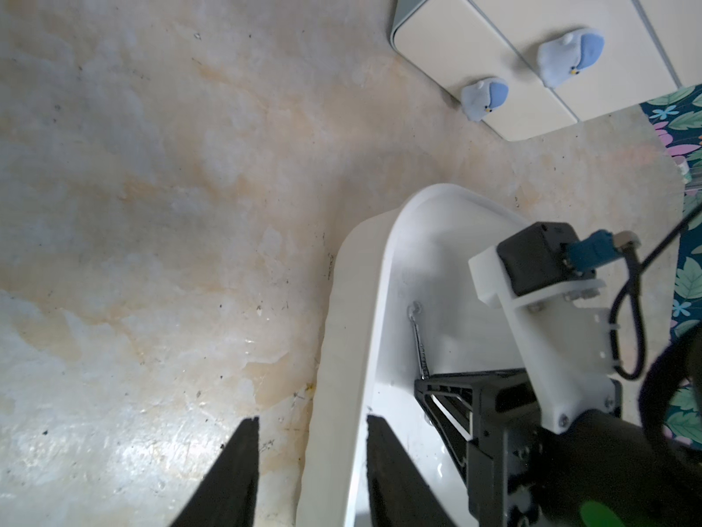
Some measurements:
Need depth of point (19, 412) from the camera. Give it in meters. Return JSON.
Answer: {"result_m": 0.110}
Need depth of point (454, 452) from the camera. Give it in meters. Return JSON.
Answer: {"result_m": 0.164}
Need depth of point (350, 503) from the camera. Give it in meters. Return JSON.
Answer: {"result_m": 0.121}
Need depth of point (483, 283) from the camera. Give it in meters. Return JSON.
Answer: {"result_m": 0.155}
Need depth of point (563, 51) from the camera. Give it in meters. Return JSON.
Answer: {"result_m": 0.193}
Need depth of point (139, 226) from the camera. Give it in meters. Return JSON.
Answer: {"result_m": 0.135}
